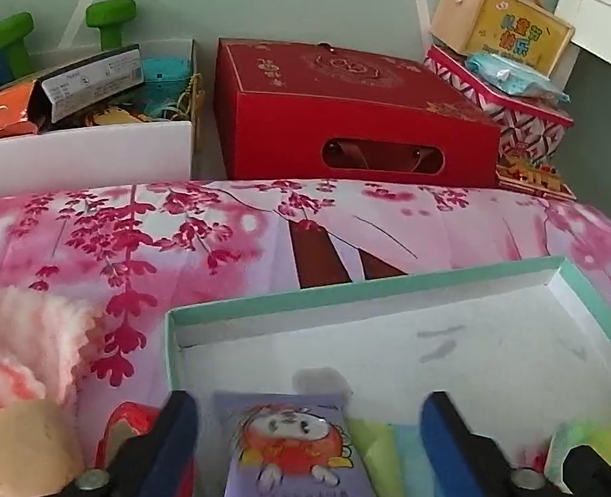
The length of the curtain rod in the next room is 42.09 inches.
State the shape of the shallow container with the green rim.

Rectangular

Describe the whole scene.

A surface covered in pink floral fabric holds a shallow white box with a green rim, with a purple packet and other items in it. Behind it are a large red box with a handle hole, an open white box of assorted items and a stack of smaller boxes. A fluffy pink cloth and a rounded beige object sit at the left, and dark gripper fingers show at the bottom.

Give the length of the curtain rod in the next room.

42.09 inches

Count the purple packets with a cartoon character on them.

One

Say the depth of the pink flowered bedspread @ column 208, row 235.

268mm

